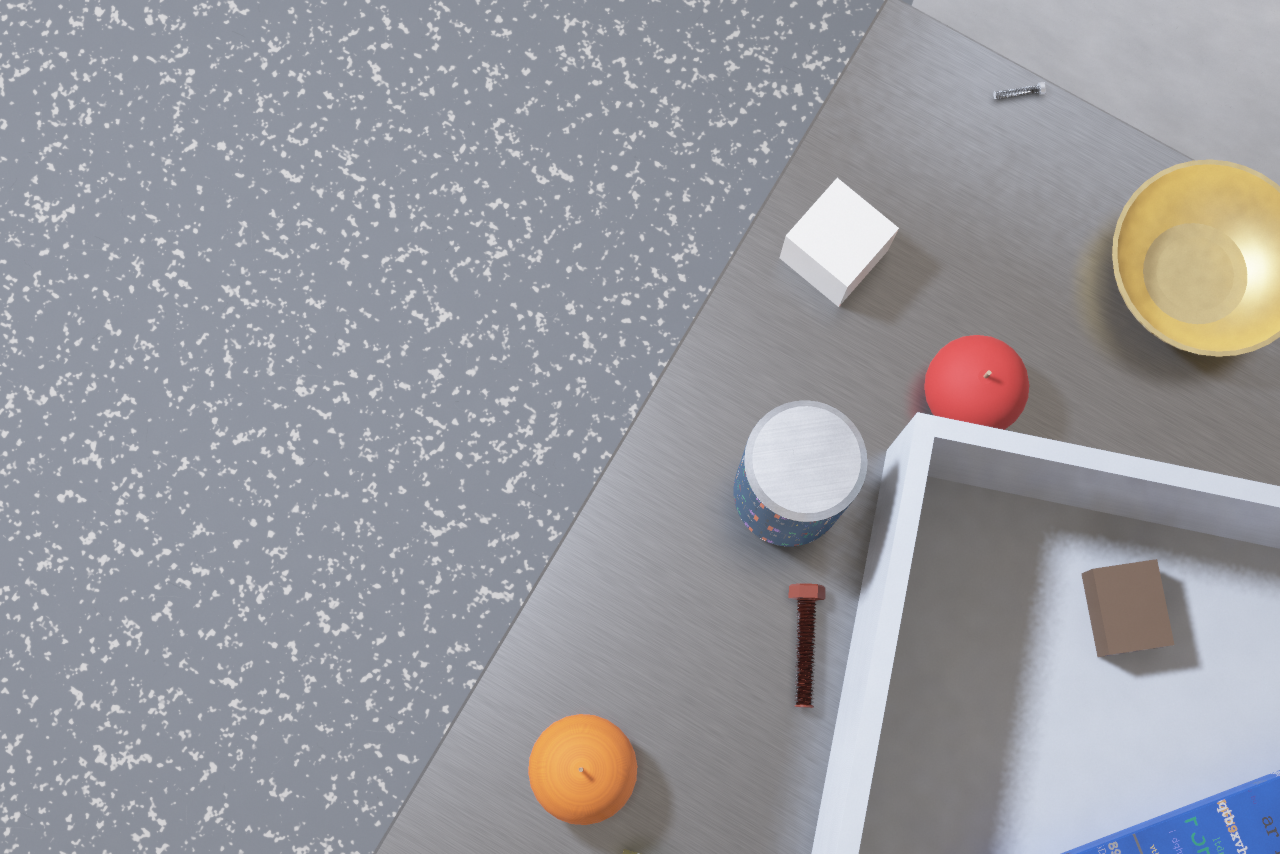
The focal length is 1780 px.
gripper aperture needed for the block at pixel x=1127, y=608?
~4.4 centimetres.
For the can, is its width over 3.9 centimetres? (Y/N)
Y.
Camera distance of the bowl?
~109.1 centimetres.
